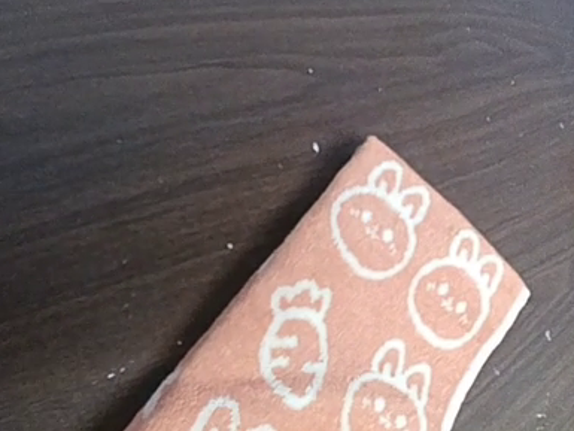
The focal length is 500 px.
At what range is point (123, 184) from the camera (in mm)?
229

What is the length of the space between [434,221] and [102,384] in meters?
0.188

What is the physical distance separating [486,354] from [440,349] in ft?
0.108

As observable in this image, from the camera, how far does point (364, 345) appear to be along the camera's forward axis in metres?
0.237

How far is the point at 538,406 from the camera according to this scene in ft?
0.953

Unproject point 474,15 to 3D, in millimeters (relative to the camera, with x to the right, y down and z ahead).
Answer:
(170, -177, 405)

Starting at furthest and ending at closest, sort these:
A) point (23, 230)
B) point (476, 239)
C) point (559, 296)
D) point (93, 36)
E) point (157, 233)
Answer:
1. point (559, 296)
2. point (476, 239)
3. point (93, 36)
4. point (157, 233)
5. point (23, 230)

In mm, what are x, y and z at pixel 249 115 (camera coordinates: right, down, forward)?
(-20, -55, 271)

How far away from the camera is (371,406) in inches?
8.63

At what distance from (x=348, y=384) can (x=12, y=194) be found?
0.178 metres

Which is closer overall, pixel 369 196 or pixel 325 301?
pixel 325 301

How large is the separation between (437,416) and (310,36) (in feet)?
0.779

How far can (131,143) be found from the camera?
238 mm

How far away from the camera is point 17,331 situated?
0.615 feet

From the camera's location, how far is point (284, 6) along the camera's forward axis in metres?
0.312

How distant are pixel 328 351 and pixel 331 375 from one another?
11mm

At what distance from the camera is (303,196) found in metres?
0.267

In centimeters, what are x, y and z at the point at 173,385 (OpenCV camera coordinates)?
(-4.6, 7.0, 19.4)

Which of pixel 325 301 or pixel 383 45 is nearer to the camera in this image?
pixel 325 301

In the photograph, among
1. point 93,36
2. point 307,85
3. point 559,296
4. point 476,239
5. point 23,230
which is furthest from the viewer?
point 559,296

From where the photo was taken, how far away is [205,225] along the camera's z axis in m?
0.239

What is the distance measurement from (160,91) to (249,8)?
0.091 m
